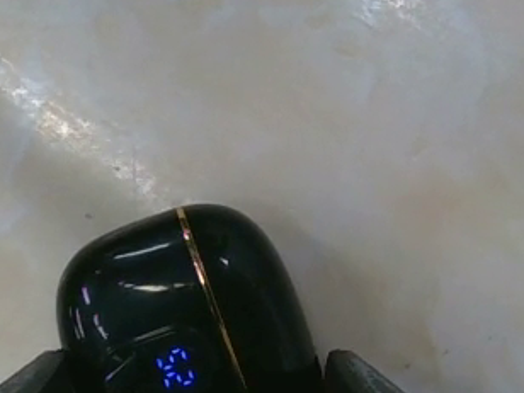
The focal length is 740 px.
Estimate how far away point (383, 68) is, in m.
0.15
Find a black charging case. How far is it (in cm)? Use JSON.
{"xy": [194, 373], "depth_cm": 12.9}
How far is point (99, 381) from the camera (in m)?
0.13
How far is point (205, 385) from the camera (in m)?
0.13
